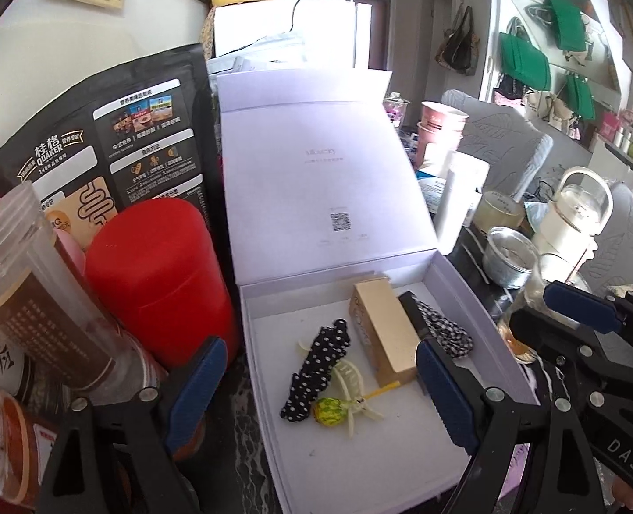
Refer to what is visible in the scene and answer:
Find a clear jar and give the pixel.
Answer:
[35, 292]

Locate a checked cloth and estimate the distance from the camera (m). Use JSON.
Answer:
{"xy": [449, 334], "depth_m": 0.237}

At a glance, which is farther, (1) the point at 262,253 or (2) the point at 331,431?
(1) the point at 262,253

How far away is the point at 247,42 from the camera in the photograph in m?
0.62

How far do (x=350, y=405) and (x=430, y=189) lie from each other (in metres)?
0.36

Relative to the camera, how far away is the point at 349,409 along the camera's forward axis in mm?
193

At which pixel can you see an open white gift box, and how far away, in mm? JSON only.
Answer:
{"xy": [487, 319], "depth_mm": 218}

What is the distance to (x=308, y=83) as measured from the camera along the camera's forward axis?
288mm

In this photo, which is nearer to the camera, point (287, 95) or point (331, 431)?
point (331, 431)

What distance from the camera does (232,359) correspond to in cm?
24.3

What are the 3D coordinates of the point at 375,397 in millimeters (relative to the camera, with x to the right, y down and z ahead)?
(53, 128, 218)

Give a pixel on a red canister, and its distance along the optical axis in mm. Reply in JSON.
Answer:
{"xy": [158, 275], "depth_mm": 142}

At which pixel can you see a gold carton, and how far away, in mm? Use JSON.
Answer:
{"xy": [382, 332], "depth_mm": 220}

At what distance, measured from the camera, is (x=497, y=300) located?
30.2 centimetres

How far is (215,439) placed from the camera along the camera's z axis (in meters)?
0.19

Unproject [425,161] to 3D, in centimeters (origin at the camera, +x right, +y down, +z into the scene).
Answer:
(19.3, -17.1, 42.9)

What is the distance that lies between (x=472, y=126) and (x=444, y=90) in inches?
72.86

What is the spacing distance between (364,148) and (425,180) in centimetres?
16.7

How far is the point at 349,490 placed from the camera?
15.5 cm

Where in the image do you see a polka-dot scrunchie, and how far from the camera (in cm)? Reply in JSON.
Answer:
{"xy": [318, 373], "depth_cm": 20.3}

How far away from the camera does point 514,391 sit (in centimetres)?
17.5

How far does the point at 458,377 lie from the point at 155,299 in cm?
16.4

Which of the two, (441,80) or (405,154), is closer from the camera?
(405,154)
